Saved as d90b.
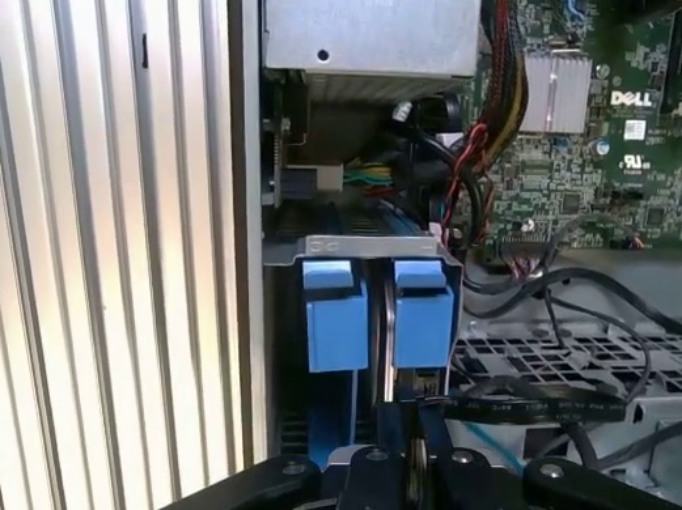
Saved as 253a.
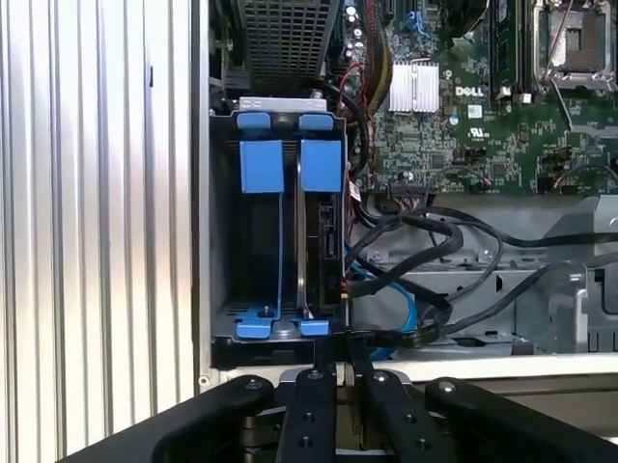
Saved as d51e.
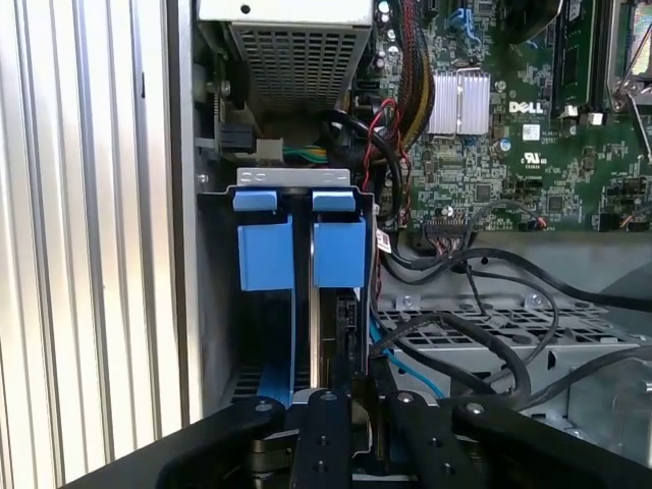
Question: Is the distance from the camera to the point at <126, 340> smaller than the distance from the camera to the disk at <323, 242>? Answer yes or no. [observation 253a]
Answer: no

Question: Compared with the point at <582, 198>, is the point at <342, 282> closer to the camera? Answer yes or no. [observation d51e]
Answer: yes

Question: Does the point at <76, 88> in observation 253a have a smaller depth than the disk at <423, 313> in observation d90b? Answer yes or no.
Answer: no

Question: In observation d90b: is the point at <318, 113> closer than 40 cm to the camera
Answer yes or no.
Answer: yes

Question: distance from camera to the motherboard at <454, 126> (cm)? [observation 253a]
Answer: 34.3 cm

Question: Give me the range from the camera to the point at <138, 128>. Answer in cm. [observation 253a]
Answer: 33.3 cm

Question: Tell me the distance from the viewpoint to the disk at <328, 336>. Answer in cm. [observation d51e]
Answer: 17.2 cm

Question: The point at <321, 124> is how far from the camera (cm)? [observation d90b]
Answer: 29.7 cm

